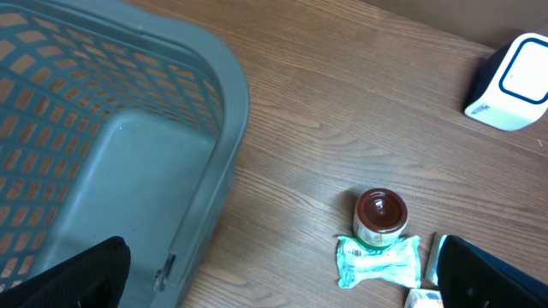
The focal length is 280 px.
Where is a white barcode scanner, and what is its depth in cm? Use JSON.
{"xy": [509, 92], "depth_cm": 41.6}
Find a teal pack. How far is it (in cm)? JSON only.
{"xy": [390, 263], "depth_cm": 40.9}
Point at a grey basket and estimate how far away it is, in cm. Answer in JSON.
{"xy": [124, 97], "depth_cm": 40.5}
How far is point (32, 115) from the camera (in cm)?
33.1
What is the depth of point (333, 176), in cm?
46.3
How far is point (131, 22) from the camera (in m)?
0.20
